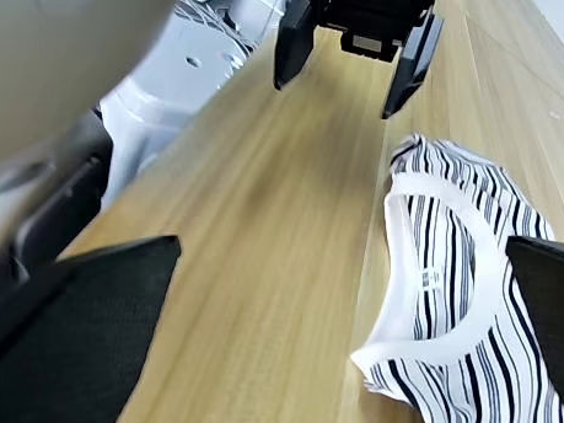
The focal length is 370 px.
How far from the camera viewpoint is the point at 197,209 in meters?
0.227

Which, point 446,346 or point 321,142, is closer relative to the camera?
point 446,346

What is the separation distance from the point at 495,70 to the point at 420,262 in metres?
0.505

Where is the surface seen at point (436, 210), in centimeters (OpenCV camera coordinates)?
(12.9, -0.1, 30.3)

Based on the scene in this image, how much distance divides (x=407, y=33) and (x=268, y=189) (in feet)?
0.502

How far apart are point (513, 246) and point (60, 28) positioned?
163 mm

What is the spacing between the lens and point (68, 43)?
147 millimetres

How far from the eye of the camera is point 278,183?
273 mm

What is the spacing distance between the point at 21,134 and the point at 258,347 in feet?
0.464

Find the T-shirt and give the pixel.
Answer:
(487,309)

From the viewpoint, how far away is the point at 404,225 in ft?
0.954

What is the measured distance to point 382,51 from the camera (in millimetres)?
286

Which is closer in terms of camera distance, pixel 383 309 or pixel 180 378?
pixel 180 378

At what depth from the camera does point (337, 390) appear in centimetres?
19.6

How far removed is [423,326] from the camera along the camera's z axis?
0.239m

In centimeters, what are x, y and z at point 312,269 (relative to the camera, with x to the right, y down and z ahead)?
(2.0, 3.8, 23.9)

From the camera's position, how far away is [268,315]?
20.6 centimetres

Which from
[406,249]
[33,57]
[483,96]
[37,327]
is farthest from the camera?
[483,96]
